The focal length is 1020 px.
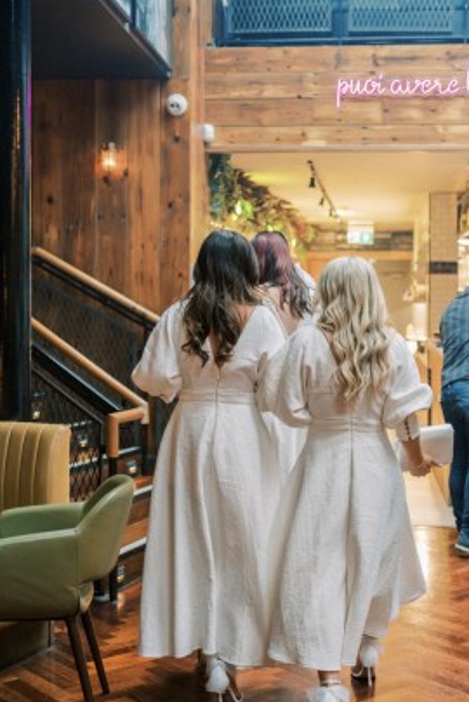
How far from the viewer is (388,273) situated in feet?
66.9

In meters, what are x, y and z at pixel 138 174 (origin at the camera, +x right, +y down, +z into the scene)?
(-0.76, -1.39, 8.02)

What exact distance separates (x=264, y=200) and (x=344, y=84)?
4137mm

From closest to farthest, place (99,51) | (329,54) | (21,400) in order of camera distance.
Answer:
(21,400) → (99,51) → (329,54)

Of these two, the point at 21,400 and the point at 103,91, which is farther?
the point at 103,91

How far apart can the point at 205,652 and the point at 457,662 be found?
1.11 m

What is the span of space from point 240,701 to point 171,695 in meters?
0.27

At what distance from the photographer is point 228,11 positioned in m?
8.92

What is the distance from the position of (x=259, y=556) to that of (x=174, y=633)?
15.3 inches

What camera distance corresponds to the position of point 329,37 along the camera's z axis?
347 inches

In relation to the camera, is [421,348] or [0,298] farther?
[421,348]

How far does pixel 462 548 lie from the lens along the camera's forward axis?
5694 mm

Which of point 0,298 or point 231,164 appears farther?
point 231,164

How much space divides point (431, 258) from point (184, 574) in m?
9.29

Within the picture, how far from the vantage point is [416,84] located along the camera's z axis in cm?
839

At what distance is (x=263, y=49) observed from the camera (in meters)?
8.49

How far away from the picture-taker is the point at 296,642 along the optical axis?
3.22 metres

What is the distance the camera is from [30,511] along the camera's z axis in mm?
3705

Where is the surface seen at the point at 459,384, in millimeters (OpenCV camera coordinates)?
(1286, 194, 5807)

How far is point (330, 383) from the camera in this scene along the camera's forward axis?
3273 millimetres

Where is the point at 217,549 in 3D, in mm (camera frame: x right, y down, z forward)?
(-56, 674, 3465)

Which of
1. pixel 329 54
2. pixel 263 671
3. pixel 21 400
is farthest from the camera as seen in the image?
pixel 329 54

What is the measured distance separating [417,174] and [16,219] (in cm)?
667
